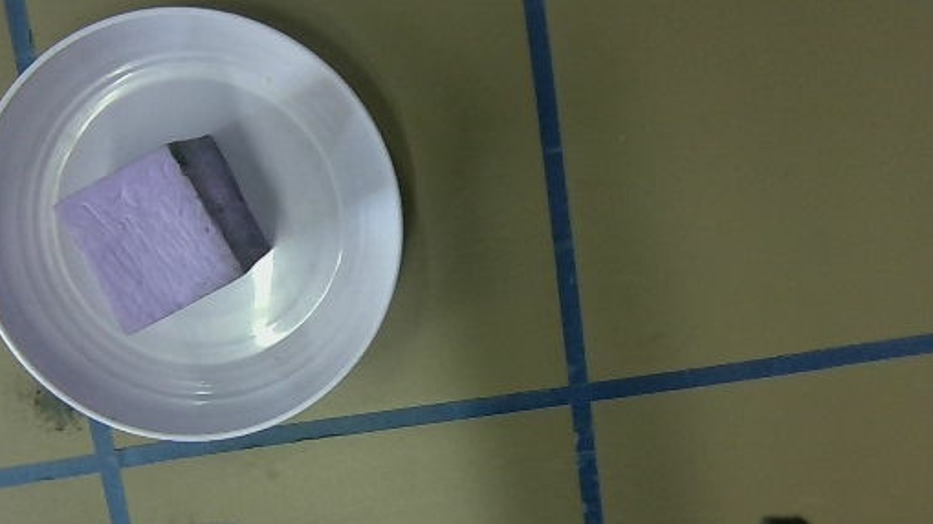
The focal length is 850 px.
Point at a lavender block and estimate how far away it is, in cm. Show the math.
Location: (167, 233)
Edge pixels: (92, 269), (239, 191)
Size in pixels = √((239 - 92)² + (269 - 191)²) = 166 px
Actual size ≈ 7.4 cm
Depth = focal length · actual size / size in pixels = 850 · 7.4 / 166 = 37.9 cm
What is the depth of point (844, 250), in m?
0.415
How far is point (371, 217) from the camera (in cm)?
40.1
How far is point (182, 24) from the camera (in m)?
0.379
